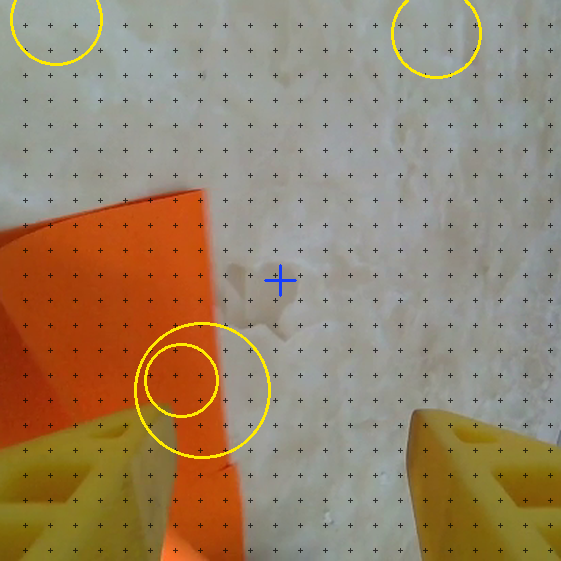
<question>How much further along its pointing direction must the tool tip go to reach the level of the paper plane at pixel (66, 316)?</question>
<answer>0.044 meters</answer>
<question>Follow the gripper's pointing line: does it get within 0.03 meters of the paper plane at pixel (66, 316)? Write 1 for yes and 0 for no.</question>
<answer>0</answer>
